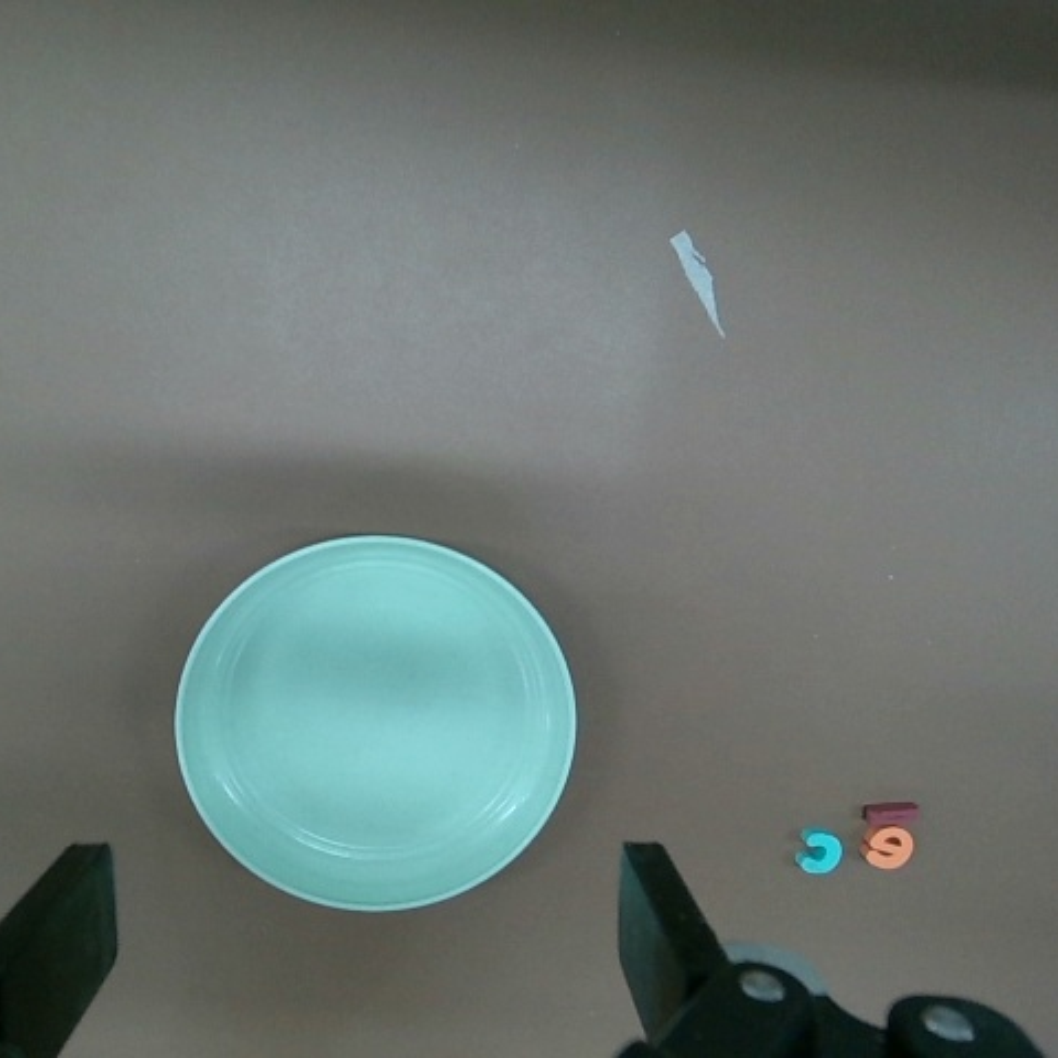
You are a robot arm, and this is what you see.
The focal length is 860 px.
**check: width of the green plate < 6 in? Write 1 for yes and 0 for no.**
0

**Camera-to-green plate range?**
17.4 in.

